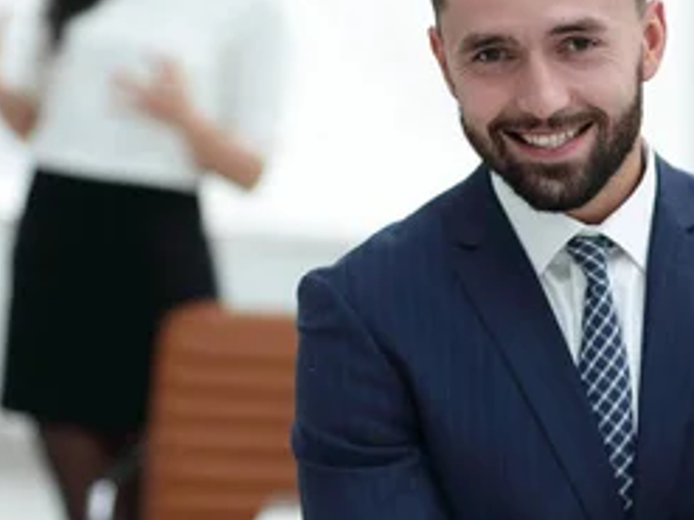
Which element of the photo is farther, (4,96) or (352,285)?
(4,96)

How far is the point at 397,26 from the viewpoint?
6.01 metres

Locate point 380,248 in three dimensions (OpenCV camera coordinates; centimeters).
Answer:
(3, -1, 198)

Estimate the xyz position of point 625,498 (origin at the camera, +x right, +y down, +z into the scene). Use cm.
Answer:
(21, 18, 196)

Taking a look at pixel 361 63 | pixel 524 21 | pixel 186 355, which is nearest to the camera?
pixel 524 21

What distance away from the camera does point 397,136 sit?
6.05 metres

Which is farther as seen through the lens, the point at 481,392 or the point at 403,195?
the point at 403,195

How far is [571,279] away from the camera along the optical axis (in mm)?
1996

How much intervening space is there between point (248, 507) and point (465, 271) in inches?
75.5

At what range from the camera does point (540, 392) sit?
76.2 inches

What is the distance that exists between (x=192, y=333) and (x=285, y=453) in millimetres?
227

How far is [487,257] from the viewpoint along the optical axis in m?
1.97

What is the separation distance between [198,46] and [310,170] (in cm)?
189

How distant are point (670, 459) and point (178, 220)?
239cm

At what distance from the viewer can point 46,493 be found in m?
6.23

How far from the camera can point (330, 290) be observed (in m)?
1.96

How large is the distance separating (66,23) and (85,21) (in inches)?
1.5

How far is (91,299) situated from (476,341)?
235cm

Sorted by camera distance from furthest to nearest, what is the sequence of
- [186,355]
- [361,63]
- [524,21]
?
[361,63] → [186,355] → [524,21]

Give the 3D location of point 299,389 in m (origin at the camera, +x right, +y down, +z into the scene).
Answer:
(-0.04, 0.10, 1.99)

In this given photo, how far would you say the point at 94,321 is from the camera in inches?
167

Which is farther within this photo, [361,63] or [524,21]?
[361,63]

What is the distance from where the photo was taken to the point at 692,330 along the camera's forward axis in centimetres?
195
